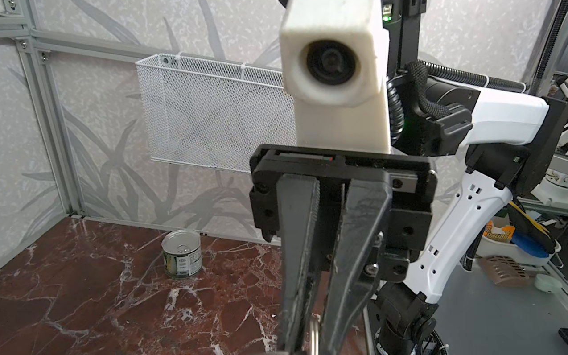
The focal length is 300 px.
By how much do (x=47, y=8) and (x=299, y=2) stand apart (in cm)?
77.3

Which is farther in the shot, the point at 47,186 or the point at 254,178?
the point at 47,186

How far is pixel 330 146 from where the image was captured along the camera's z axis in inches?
6.60

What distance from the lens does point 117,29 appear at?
66.5 cm

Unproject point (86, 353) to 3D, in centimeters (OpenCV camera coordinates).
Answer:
(-30.5, 25.8, 49.1)

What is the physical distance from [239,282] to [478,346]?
496 millimetres

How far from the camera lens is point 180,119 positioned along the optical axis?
0.71m

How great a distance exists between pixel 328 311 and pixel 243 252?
62.7 centimetres

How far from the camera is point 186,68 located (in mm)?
649

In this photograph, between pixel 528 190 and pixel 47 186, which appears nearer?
pixel 528 190

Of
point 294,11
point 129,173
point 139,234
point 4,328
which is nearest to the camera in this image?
point 294,11

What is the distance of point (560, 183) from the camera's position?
104.7 centimetres

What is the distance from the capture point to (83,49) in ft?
2.18

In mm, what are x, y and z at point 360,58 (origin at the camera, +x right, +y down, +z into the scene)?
(26, -37, 100)

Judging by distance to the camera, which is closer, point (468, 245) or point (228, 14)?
point (468, 245)

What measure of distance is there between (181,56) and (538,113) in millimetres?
616

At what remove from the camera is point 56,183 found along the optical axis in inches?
31.30

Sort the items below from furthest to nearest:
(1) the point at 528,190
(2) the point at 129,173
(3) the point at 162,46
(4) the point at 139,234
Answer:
(2) the point at 129,173 → (4) the point at 139,234 → (3) the point at 162,46 → (1) the point at 528,190

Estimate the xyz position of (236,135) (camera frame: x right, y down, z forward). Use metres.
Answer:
(-0.102, -0.088, 0.704)

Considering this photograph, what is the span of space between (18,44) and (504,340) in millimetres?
1115

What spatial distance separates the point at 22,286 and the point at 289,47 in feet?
2.36

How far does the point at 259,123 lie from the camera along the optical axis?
2.276 ft

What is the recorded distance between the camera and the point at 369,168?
15.4cm
